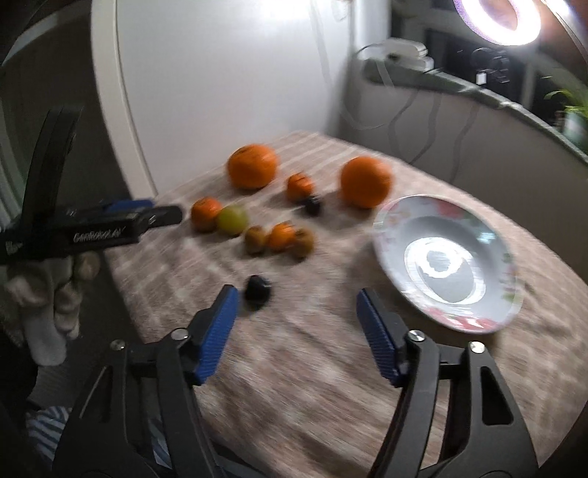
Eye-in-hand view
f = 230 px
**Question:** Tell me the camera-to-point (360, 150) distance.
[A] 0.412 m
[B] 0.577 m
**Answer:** A

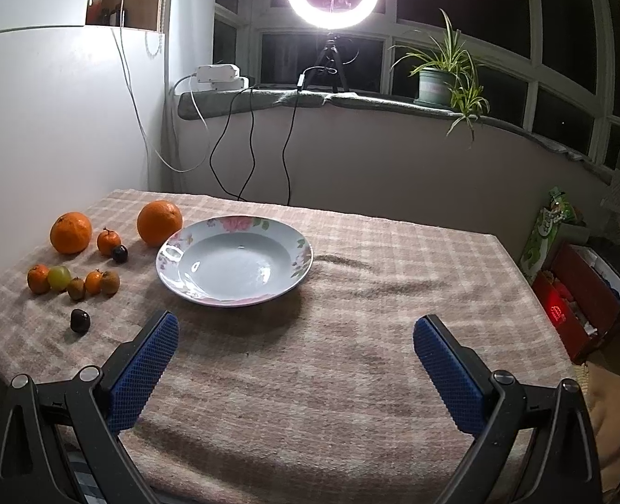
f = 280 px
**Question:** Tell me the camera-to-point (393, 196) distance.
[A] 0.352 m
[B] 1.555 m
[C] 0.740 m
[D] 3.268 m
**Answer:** C

